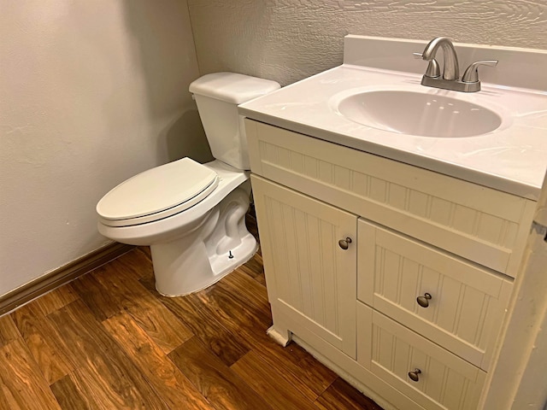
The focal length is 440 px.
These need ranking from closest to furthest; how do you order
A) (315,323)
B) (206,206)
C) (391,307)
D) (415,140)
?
(415,140), (391,307), (315,323), (206,206)

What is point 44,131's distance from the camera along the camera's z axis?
1.67 metres

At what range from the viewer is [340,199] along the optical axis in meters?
1.05

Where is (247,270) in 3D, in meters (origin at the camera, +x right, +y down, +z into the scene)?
(-0.11, 0.28, 1.89)

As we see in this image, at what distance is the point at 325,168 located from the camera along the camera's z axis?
1.04 meters

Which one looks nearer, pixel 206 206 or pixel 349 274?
pixel 349 274

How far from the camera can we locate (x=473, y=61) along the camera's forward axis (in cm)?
116

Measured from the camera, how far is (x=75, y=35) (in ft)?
5.39

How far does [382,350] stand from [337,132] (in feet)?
1.99

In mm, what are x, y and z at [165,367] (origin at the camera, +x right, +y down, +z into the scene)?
(-362, 546, 1486)

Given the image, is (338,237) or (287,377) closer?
(338,237)

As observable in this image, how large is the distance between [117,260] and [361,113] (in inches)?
53.8

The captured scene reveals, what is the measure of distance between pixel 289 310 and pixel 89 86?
1.16 meters

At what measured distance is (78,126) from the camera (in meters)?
1.76

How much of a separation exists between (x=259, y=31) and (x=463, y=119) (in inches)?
35.7

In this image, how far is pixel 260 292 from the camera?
177cm

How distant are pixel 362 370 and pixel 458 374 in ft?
1.10

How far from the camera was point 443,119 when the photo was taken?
3.76ft

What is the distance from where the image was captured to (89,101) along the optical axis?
69.2 inches

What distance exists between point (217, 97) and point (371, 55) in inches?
23.6

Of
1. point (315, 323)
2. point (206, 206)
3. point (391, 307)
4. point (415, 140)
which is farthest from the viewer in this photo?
point (206, 206)

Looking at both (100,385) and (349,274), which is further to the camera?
(100,385)

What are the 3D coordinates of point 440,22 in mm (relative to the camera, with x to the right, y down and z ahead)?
(450, -491, 1193)
